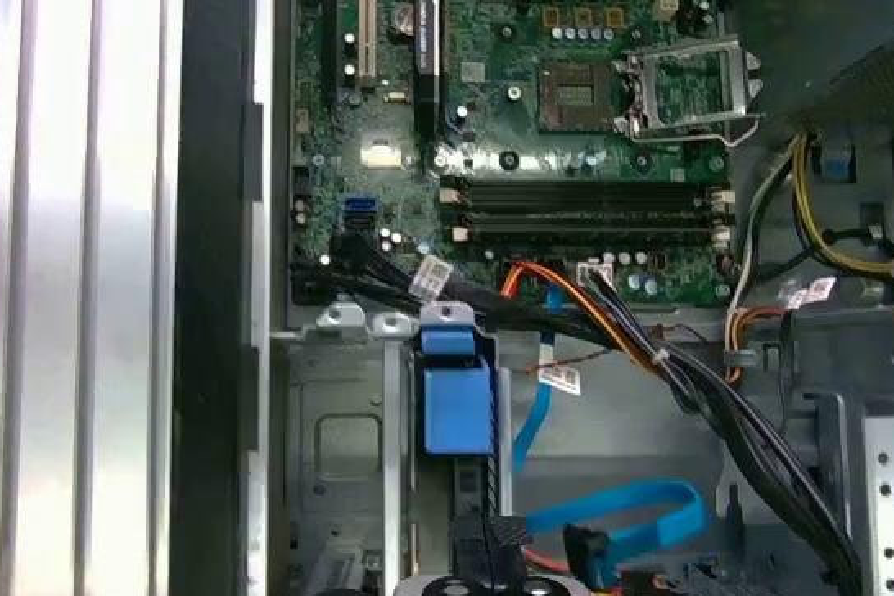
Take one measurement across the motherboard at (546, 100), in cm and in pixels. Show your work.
Actual span ≈ 24.1 cm
Opposite edges: (295, 100), (721, 100)
Apparent span = 721 - 295 = 426 px
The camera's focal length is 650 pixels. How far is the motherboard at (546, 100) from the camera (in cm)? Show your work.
Distance = focal length · actual span / apparent span = 650 · 24.1 / 426 = 36.8 cm
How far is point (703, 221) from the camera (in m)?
0.352
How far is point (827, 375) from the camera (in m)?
0.282
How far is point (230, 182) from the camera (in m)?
0.195
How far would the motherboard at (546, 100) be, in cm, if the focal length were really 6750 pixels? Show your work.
Distance = focal length · actual span / apparent span = 6750 · 24.1 / 426 = 381.9 cm
